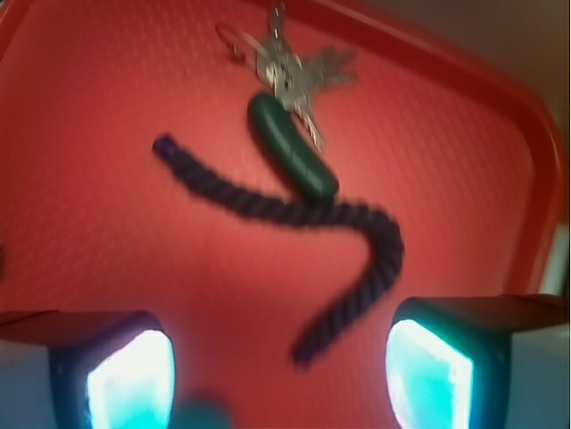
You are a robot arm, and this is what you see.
[request] how far is it the point at (x=158, y=20) to the point at (x=177, y=147)
Use mm. Use a full sentence.
[reply] Between the point at (x=158, y=20) and the point at (x=177, y=147), the distance is 90mm.
[request] Depth to the point at (x=158, y=20), please. Use mm. Use a full sentence.
[reply] From where the picture was taken, the point at (x=158, y=20) is about 182mm away.
[request] The point at (x=334, y=33) and the point at (x=412, y=227): distance, in mm? Tell me briefly.
[reply] Straight-line distance, the point at (x=334, y=33) to the point at (x=412, y=227): 139mm.
[request] Give me the range from the camera to the point at (x=412, y=227). Use mm. Use a full sentence.
[reply] The picture puts the point at (x=412, y=227) at a depth of 191mm.
[request] Need depth of the point at (x=177, y=147) from the camera. Use mm. Use a full sentence.
[reply] The distance between the lens and the point at (x=177, y=147) is 170mm.
[request] Tell me the distance from the camera to the point at (x=407, y=215). Use mm. Use a full sentence.
[reply] The depth at the point at (x=407, y=215) is 191mm.
[request] the depth at the point at (x=487, y=210), in mm? Use a full sentence.
[reply] The z-distance from the camera to the point at (x=487, y=210) is 196mm.
[request] Is the point at (x=327, y=391) at less than 110mm from the camera?
[reply] no
